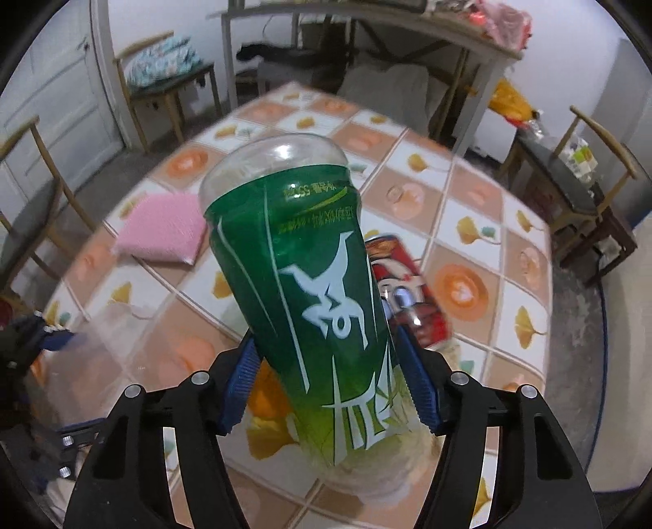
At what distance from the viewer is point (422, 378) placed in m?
0.077

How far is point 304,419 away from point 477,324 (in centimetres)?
17.8

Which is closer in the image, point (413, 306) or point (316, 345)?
point (316, 345)

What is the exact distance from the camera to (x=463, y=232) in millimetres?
255

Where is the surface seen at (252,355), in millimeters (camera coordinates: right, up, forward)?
(-33, -37, 96)

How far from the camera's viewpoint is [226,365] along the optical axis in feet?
0.267

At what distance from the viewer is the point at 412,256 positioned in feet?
0.759

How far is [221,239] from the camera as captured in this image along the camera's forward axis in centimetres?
8.6

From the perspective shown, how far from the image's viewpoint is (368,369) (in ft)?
0.304

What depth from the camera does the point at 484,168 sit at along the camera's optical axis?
113.8 centimetres

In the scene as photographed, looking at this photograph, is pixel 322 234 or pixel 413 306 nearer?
pixel 322 234

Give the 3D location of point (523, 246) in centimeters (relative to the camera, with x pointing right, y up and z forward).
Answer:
(25.3, 2.6, 25.8)

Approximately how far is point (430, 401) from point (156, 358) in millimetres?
199

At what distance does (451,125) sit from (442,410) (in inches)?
61.30

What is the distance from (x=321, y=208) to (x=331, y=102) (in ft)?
1.421

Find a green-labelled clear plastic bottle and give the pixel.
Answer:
[301, 265]

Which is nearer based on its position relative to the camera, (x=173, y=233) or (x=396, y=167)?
(x=173, y=233)

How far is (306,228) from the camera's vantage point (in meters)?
0.083
